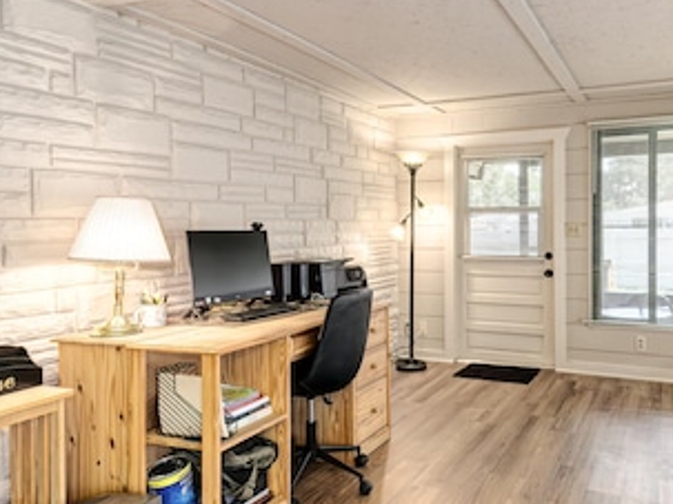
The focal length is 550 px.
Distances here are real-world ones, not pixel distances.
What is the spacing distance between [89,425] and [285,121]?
85.1 inches

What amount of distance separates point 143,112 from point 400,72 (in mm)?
1586

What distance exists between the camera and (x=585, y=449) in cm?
293

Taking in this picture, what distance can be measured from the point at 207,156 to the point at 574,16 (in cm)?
211

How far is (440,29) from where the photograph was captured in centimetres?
279

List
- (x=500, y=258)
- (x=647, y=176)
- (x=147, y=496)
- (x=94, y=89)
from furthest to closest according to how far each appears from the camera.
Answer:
1. (x=500, y=258)
2. (x=647, y=176)
3. (x=94, y=89)
4. (x=147, y=496)

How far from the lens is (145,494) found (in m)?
2.37

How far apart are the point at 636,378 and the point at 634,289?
73cm

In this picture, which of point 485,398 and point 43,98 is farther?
point 485,398

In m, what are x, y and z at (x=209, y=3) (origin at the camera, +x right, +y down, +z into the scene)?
(-0.54, -1.14, 2.65)

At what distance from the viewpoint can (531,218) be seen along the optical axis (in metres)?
4.69

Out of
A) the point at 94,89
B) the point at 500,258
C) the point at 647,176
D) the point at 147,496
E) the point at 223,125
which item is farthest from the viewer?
the point at 500,258

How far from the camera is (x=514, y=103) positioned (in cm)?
436

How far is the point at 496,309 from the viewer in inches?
193

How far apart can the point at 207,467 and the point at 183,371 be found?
1.47 ft

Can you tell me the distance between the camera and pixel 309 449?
287cm

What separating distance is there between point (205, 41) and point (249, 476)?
2253mm

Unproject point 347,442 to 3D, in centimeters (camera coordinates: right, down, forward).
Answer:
(10, 103, 308)

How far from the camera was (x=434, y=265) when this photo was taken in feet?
16.8

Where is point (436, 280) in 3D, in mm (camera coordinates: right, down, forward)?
(999, 268, 5142)

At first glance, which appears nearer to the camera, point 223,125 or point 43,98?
point 43,98

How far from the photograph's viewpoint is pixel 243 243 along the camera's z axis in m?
3.22

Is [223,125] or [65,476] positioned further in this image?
[223,125]
